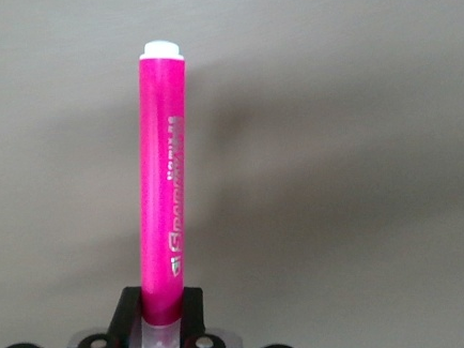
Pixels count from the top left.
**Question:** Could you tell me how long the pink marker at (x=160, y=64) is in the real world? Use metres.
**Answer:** 0.10

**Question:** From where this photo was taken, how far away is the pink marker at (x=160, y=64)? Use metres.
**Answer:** 0.13

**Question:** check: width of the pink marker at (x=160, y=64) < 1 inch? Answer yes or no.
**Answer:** yes

